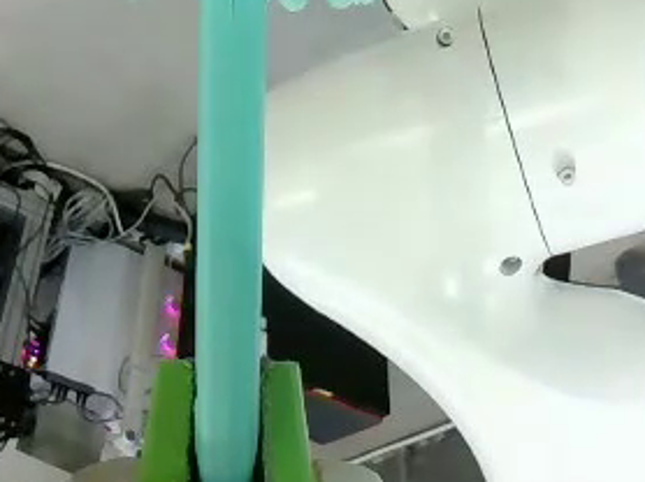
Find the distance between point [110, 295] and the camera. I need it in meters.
The distance from the camera to point [110, 295] is 2.07 metres.

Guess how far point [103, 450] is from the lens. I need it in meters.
Point [103, 450] lies at roughly 2.07 metres from the camera.

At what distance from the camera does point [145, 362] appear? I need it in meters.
The estimated depth of point [145, 362] from the camera is 2.05 metres.

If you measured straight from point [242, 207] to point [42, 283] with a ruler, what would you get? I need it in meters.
Measured in 3D, the distance from point [242, 207] to point [42, 283] is 2.02 metres.

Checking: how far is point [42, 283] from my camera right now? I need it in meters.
The camera is separated from point [42, 283] by 2.02 metres.

